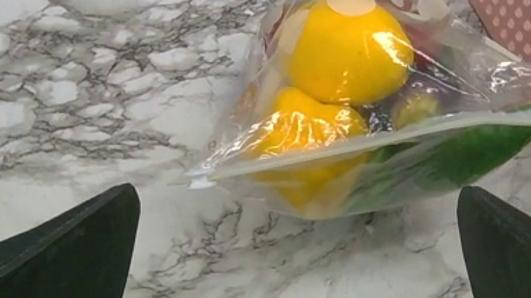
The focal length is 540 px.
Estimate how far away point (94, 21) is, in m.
0.46
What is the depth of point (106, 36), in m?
0.45
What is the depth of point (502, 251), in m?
0.11
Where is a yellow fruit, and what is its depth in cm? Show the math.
Location: (349, 54)
Opposite edges: (280, 49), (411, 49)
Size in the image = 411 - 280 = 131 px
Actual size ≈ 7.7 cm
Distance = focal length · actual size / size in the image = 540 · 7.7 / 131 = 31.7 cm
